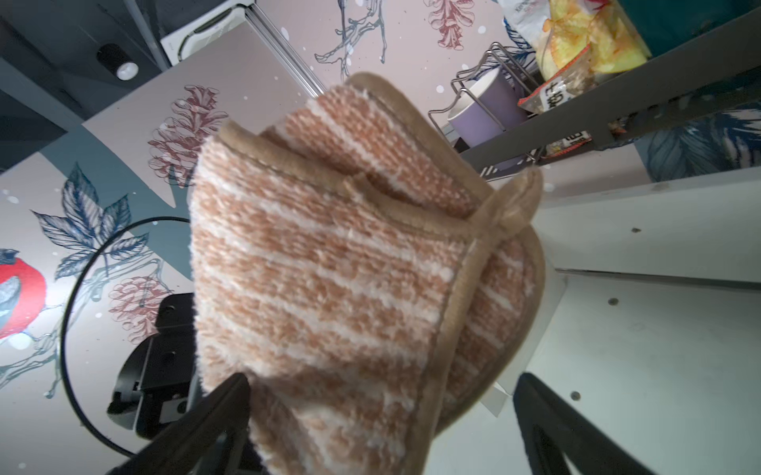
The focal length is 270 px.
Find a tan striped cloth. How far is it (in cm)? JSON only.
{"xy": [368, 268], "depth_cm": 8.2}
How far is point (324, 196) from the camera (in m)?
0.081
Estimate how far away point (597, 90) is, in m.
0.243
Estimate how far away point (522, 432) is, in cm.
8.8
